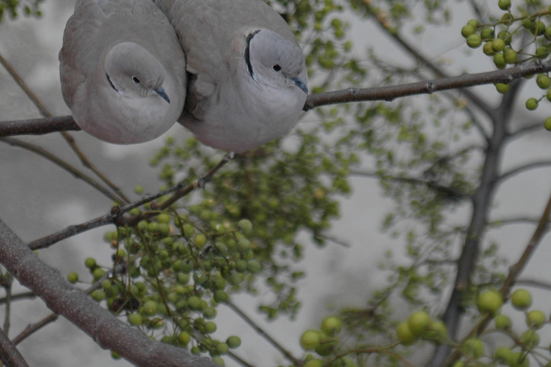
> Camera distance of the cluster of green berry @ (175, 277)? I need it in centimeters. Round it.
98 centimeters
